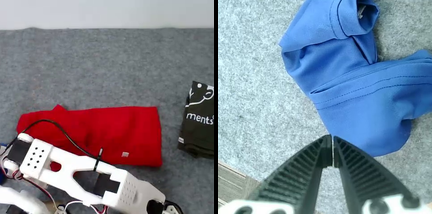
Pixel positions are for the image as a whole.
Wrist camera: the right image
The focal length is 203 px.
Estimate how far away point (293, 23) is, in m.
0.23
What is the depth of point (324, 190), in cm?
25.9
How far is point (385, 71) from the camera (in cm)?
17.7
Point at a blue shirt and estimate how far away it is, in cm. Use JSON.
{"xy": [370, 97], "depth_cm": 18.3}
